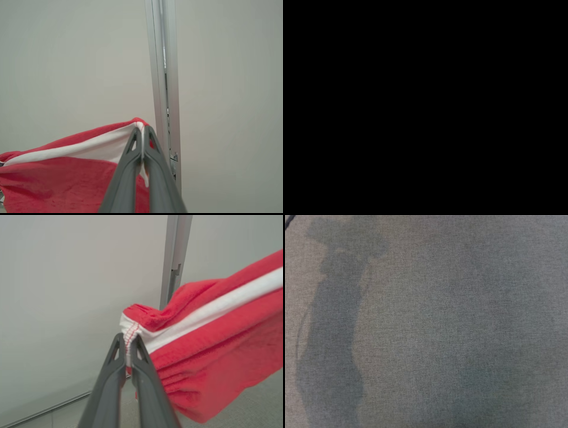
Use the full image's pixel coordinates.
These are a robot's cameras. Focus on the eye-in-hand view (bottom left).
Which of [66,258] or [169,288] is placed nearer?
[66,258]

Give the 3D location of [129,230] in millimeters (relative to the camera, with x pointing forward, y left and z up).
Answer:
(321, 24, 180)

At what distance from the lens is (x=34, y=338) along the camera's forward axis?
377 mm

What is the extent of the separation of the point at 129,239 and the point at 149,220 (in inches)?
2.11

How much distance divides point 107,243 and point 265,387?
45.0 centimetres

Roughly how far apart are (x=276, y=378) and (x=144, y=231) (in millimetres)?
438

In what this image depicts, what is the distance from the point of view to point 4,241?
242 mm

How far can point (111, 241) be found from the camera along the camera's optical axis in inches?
12.53

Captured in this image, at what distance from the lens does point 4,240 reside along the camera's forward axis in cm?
24.1

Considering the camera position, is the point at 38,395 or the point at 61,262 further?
the point at 38,395

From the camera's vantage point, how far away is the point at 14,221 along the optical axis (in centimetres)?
23.2

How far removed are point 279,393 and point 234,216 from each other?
0.420 metres

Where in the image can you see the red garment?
[236, 332]

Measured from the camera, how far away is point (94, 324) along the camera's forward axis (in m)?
0.430

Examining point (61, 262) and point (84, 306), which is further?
point (84, 306)

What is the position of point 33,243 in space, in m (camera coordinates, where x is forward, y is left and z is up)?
(0.261, 0.182, 0.131)

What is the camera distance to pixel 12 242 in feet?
0.810

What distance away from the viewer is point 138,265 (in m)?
0.382
